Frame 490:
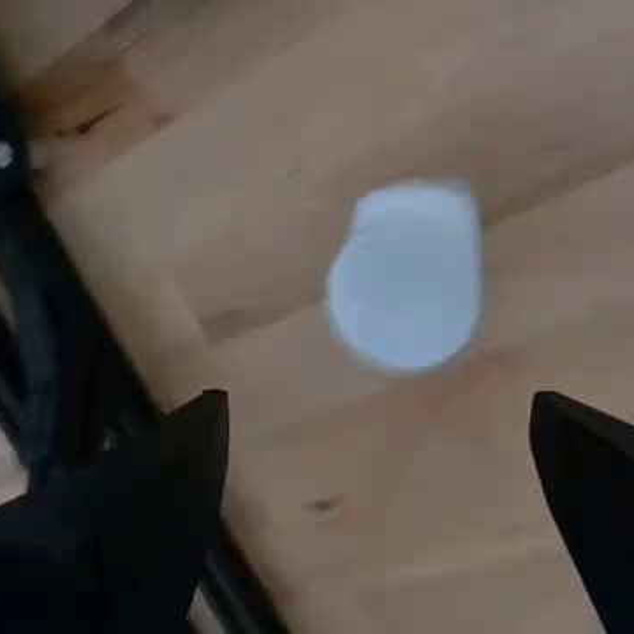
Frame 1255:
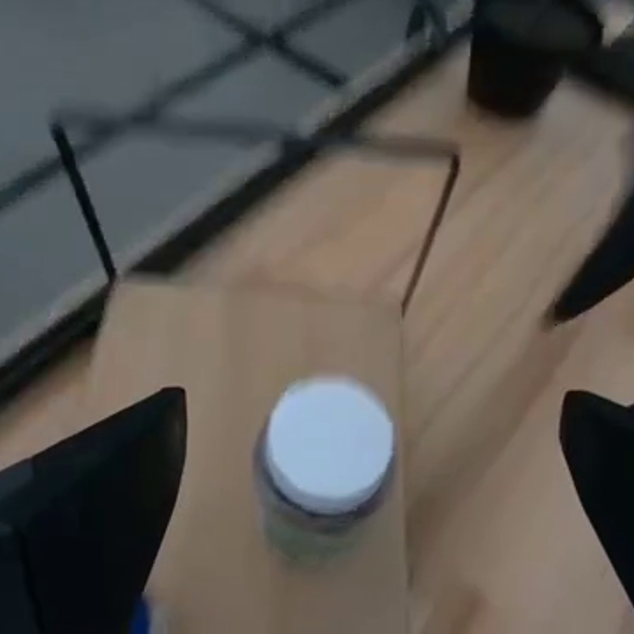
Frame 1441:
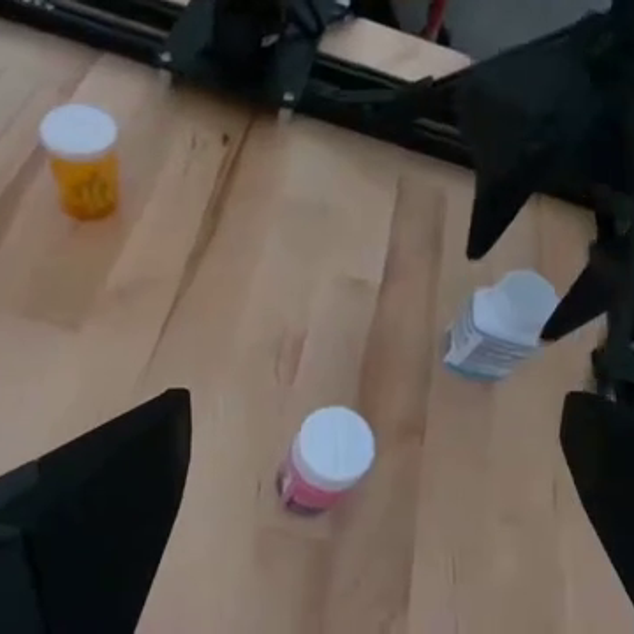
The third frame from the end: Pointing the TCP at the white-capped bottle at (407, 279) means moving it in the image up.
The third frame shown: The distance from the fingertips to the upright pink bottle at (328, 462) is 17.0 centimetres.
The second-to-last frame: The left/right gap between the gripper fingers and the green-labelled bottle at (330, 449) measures 1.2 centimetres left.
